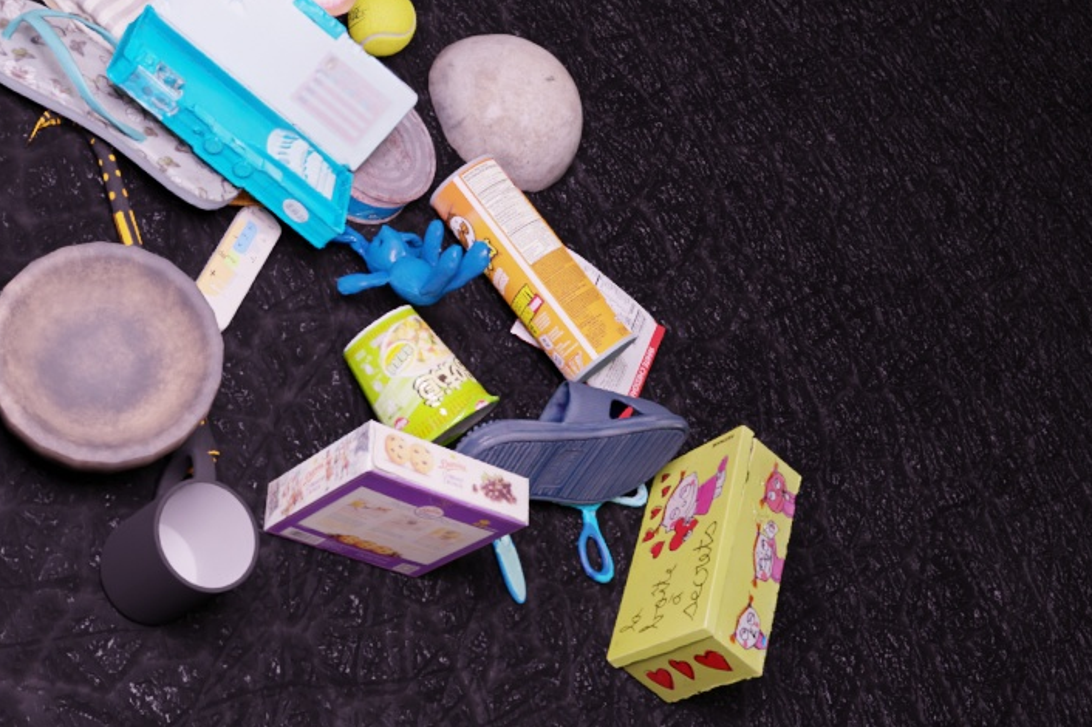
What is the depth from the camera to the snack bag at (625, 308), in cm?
136.1
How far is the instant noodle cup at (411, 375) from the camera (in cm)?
116.9
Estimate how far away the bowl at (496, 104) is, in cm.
142.6
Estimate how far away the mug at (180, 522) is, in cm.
97.9
